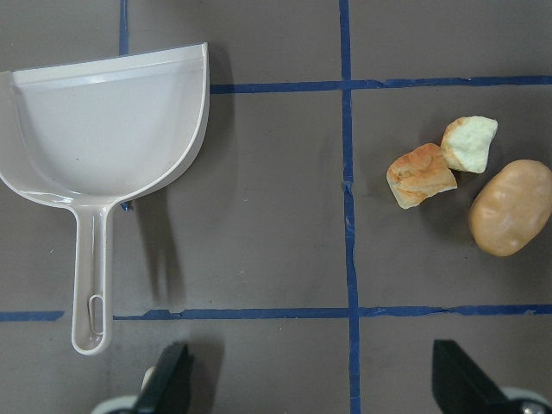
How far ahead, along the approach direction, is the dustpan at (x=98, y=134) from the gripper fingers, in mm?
275
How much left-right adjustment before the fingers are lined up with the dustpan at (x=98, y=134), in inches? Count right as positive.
-8.0
